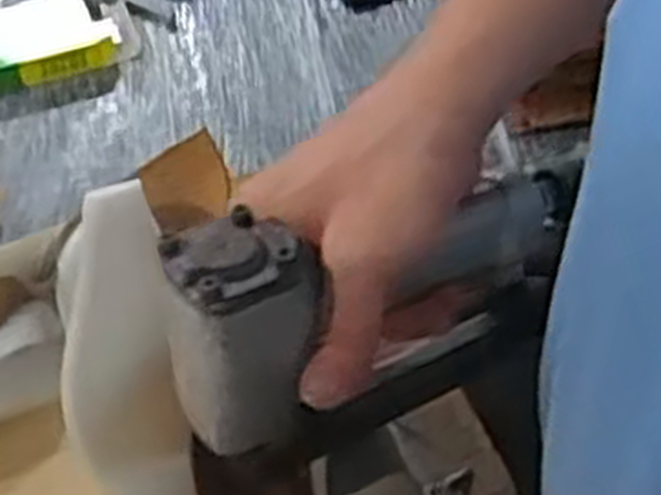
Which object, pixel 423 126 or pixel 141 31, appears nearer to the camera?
pixel 423 126

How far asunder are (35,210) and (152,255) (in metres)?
0.556

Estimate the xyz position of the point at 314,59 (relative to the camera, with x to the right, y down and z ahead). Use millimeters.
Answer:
(-16, -183, 1201)

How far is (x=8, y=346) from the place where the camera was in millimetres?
581

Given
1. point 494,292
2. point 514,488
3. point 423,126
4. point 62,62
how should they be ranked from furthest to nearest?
point 62,62 → point 514,488 → point 494,292 → point 423,126

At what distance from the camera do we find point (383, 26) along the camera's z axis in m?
1.229

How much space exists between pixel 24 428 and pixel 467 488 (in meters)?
0.220

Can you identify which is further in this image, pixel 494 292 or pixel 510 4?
pixel 494 292

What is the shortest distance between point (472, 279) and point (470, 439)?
133mm

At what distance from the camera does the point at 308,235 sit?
47.1cm

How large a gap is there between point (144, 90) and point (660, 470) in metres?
0.904

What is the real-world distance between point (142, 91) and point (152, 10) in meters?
0.103

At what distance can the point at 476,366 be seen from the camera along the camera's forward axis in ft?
1.854

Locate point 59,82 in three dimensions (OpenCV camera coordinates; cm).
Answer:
(-25.2, -15.3, 115.7)

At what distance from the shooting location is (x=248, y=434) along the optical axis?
48.3 cm

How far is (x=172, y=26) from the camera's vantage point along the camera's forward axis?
3.962ft

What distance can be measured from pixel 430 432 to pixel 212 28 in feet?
2.261

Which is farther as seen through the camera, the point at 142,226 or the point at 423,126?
the point at 142,226

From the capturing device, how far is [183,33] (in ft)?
3.948

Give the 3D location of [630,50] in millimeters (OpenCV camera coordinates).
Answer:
(78, -51, 316)

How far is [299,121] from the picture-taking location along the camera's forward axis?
3.767 ft

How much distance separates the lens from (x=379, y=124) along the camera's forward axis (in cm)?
45.2

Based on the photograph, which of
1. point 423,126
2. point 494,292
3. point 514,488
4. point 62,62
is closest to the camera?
point 423,126
